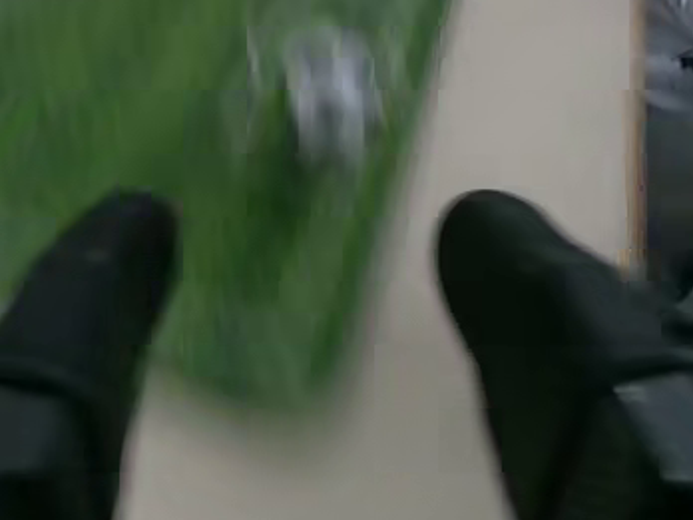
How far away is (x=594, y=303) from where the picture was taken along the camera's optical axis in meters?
0.083

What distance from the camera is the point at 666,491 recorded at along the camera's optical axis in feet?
0.233

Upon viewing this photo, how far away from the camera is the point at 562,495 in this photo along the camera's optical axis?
0.084m

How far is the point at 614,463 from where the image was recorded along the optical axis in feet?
0.253

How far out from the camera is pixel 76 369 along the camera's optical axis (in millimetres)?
72

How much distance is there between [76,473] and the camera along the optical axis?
0.237 ft

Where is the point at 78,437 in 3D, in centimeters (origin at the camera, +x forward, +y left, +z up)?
(7.2, 2.5, -1.7)

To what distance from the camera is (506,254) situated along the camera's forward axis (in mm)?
92

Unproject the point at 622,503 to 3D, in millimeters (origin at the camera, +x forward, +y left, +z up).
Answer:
(76, -24, -22)

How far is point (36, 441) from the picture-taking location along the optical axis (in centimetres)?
6.7

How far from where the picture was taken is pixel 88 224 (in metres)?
0.093
